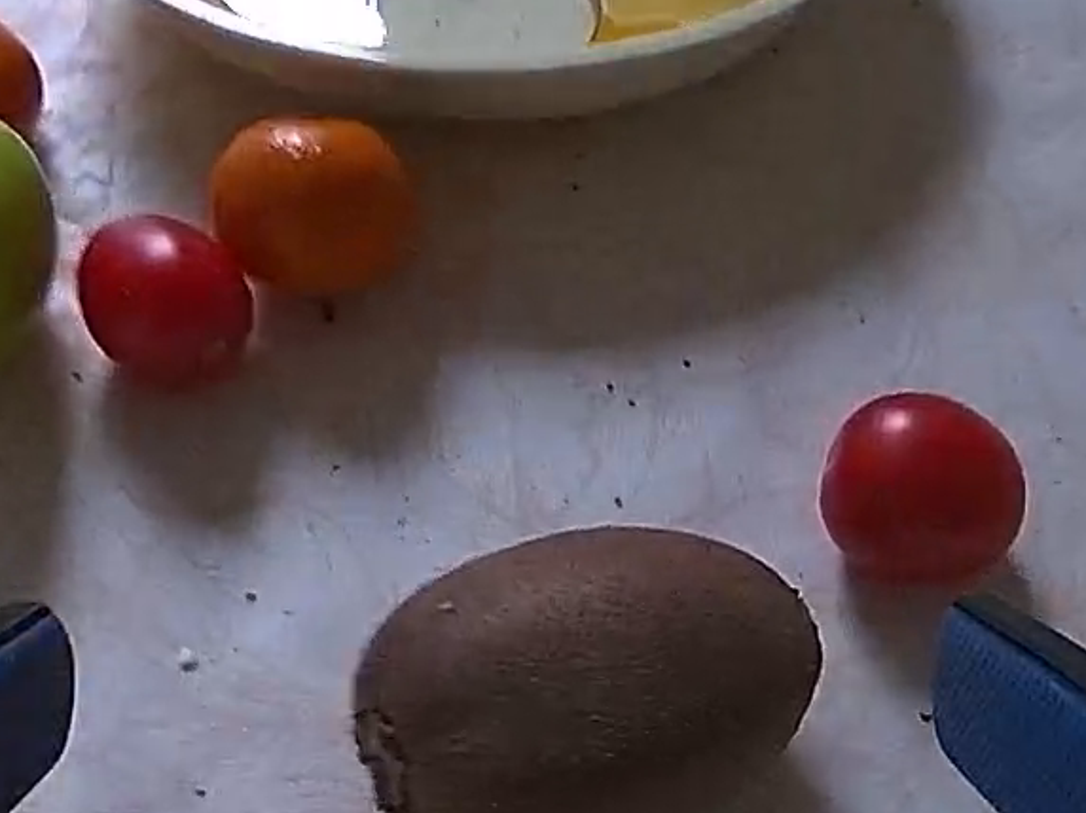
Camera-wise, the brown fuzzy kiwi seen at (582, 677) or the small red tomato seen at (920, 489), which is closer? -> the brown fuzzy kiwi
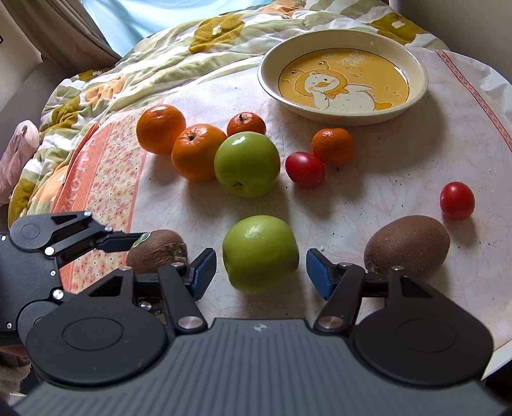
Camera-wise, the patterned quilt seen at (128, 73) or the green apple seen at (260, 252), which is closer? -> the green apple
